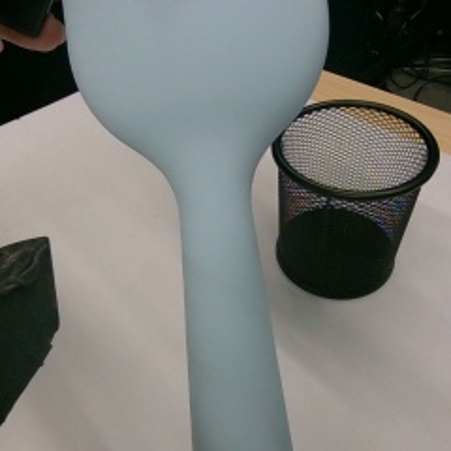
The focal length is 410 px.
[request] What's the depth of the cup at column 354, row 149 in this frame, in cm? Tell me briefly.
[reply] From the lens, the cup at column 354, row 149 is about 27.1 cm away.
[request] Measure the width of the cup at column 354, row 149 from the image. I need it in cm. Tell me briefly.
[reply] The real width of the cup at column 354, row 149 is roughly 8.1 cm.
